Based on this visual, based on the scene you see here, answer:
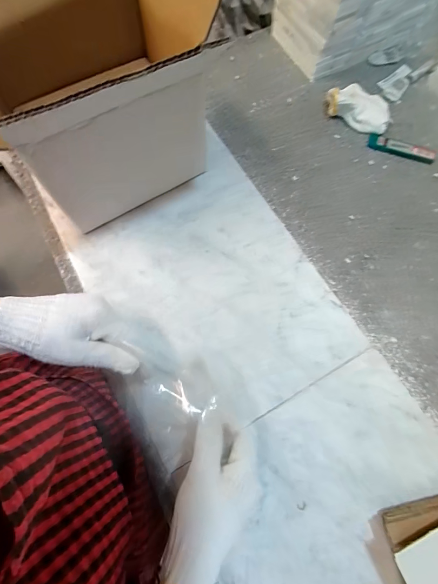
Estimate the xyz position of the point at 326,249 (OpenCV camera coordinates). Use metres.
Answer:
(0.165, -0.065, 0.473)

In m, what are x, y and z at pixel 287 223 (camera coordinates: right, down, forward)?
(0.108, -0.108, 0.486)

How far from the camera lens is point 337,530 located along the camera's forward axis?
0.342 metres

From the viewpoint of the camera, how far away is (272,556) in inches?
13.11

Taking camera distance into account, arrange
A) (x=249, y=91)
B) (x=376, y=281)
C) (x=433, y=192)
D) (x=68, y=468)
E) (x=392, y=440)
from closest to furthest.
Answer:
(x=68, y=468) → (x=392, y=440) → (x=376, y=281) → (x=433, y=192) → (x=249, y=91)

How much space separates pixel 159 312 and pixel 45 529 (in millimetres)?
262

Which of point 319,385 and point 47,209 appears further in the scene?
point 47,209

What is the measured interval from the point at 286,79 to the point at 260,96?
0.224 feet

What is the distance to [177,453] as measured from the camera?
36.8 centimetres

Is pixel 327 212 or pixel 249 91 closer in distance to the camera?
pixel 327 212

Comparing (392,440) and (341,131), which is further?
(341,131)

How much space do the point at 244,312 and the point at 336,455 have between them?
0.204 m

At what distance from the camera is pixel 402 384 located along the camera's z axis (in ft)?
1.334

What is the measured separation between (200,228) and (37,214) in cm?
26.4

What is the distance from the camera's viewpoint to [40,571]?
0.171 metres

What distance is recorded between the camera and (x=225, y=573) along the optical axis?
33.1 centimetres

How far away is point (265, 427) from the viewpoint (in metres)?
0.376

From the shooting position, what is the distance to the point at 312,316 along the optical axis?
427mm

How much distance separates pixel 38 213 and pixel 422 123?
2.264 ft

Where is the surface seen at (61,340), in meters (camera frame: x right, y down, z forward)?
(-0.144, 0.045, 0.282)

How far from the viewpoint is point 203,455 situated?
28.7 cm

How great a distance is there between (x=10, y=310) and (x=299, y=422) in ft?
1.099

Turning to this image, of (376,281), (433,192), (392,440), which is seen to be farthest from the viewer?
(433,192)
